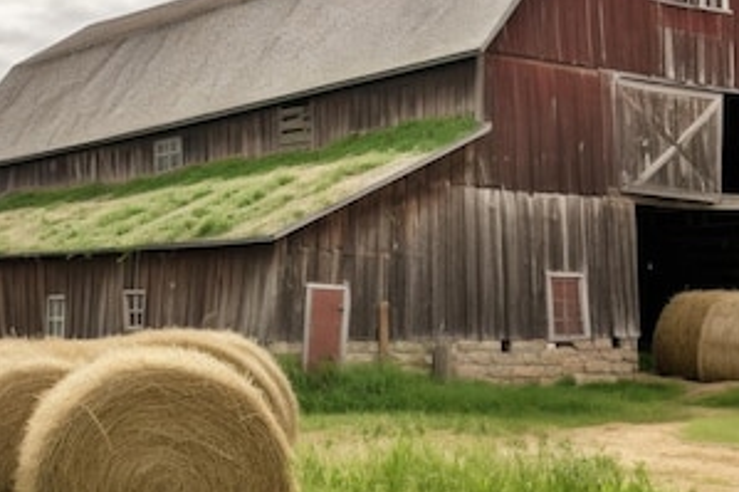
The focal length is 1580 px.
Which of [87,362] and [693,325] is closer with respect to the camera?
[87,362]

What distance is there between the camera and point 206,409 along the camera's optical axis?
11512mm

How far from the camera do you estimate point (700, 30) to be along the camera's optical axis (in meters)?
32.7

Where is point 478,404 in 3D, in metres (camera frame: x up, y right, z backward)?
(-2.55, 1.75, -25.45)

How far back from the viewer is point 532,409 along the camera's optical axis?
25600 millimetres

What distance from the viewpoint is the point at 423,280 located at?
27979 mm

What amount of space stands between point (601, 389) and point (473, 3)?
7.90 meters

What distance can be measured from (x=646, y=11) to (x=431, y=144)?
5.83m

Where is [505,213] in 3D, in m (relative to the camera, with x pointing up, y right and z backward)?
(0.59, 2.51, -29.26)

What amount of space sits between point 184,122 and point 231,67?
173cm

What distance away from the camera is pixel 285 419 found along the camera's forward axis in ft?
50.7

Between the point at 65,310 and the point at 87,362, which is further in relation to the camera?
the point at 65,310

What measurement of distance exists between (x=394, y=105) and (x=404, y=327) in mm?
5881

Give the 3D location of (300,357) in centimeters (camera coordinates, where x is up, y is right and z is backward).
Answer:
(-185, -115, -2624)

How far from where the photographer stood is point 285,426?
15.4 metres

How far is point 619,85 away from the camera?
1234 inches

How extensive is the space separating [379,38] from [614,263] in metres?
6.77

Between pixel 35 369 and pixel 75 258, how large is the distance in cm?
1905

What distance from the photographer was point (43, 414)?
1126cm

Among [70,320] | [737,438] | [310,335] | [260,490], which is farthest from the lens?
[70,320]

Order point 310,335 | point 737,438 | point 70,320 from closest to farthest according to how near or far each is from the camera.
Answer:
point 737,438, point 310,335, point 70,320

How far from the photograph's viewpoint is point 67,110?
44728 mm
